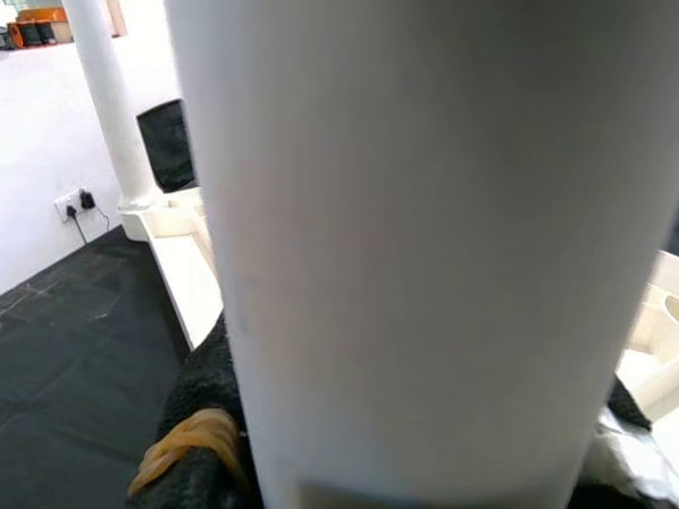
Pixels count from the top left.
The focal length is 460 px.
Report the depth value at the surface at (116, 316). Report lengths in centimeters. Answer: 36.7 cm
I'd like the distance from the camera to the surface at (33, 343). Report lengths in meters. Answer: 0.341 m
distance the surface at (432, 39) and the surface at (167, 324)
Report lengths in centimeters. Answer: 35.6 cm
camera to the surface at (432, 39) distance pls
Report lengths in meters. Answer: 0.039 m
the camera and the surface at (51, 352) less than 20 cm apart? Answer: no
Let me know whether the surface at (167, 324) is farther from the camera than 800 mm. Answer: no
